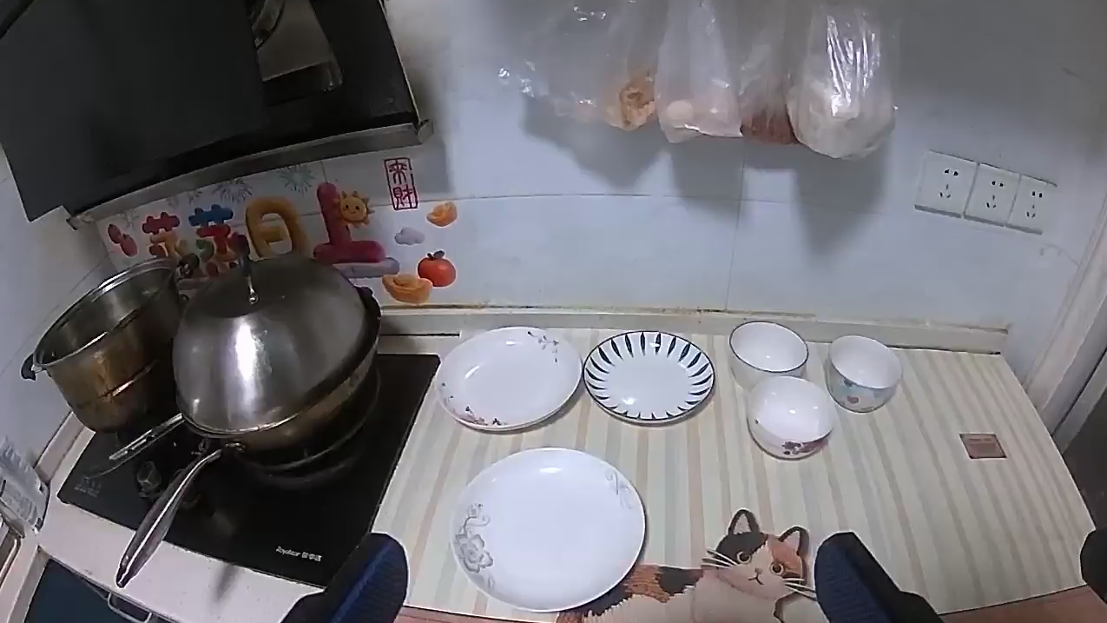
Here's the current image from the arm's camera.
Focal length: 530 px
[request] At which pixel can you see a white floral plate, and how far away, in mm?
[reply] [511, 375], 770 millimeters
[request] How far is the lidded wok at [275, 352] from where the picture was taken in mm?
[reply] 506
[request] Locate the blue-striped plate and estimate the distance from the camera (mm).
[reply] [649, 375], 757 millimeters
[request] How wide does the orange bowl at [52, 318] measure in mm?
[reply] no orange bowl visible
